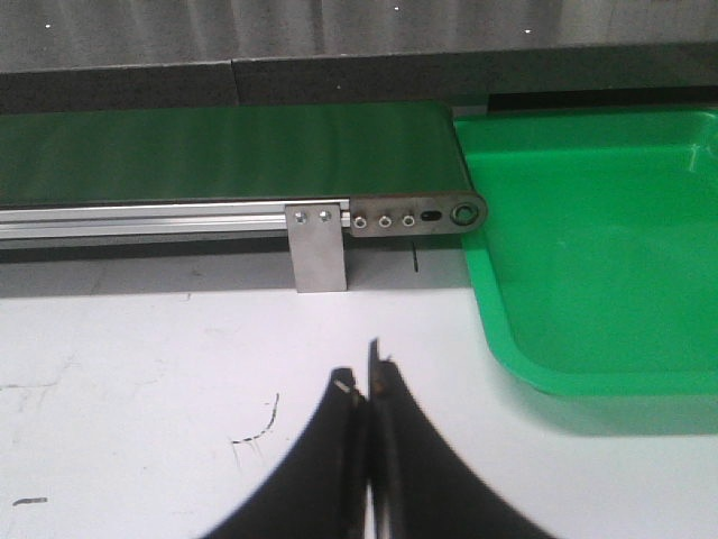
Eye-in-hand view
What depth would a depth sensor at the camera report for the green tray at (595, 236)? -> around 40.3 cm
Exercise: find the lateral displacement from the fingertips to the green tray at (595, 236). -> 16.9 cm to the right
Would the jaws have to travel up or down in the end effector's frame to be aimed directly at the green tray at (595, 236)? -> down
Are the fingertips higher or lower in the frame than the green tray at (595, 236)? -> lower
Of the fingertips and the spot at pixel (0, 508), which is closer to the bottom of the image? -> the spot at pixel (0, 508)
